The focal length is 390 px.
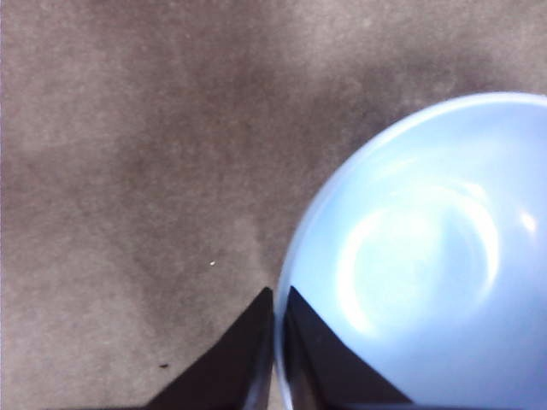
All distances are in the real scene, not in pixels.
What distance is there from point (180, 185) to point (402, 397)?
11.8cm

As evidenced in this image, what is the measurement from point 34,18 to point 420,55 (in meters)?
0.156

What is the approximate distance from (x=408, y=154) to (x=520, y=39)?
83 mm

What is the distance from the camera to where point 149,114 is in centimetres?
15.6

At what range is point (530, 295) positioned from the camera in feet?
0.523

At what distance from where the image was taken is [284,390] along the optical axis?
10.7 cm

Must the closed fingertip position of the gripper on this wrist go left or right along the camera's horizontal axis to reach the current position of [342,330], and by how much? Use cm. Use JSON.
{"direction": "right", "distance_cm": 2.4}

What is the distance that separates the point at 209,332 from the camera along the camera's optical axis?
16.5 centimetres

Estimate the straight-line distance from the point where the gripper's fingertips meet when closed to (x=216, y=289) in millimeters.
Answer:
50

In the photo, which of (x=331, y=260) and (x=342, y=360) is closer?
(x=342, y=360)

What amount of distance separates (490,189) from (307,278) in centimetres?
8.2

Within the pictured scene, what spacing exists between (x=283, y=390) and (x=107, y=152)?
111 millimetres

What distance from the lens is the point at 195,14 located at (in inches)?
6.14

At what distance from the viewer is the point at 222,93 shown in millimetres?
159

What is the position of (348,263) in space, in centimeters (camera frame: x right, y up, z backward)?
(2.9, -2.4, -16.2)

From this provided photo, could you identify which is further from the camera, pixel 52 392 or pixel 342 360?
pixel 52 392

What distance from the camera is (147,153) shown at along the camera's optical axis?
0.157 m

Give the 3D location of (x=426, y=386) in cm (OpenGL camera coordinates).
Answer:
(5.7, -7.1, -15.4)

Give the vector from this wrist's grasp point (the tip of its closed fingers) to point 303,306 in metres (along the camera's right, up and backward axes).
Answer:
(0.006, 0.002, 0.018)

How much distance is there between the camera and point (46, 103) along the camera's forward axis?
0.497 ft

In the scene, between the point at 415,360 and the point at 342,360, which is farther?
the point at 415,360

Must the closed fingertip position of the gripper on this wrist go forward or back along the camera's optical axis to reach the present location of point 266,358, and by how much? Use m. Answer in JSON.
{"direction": "back", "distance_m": 0.025}

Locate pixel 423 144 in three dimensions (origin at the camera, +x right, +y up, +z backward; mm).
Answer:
(52, 22, -141)

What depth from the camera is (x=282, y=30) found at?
16.0 centimetres

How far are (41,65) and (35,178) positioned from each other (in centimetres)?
4.4
